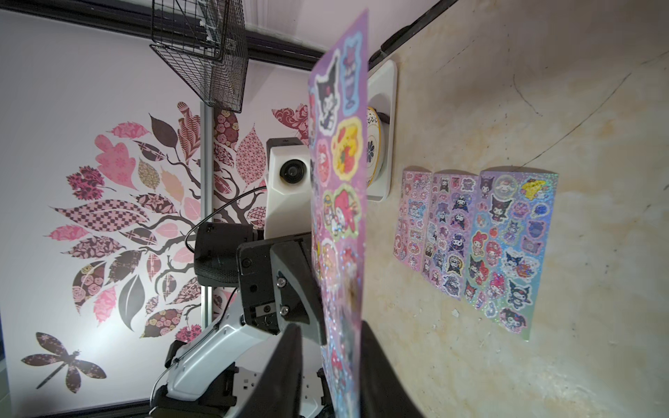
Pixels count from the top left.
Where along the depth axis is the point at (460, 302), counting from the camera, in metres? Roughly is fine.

I'd estimate 0.34 m.

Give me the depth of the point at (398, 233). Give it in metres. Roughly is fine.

The camera is 0.49 m from the point at (398, 233).

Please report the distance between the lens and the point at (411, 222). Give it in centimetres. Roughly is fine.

Roughly 45 cm.

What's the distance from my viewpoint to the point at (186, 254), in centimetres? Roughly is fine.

The depth is 70 cm.

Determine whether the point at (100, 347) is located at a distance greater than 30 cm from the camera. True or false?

True.

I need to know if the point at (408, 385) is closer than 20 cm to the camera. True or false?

False.

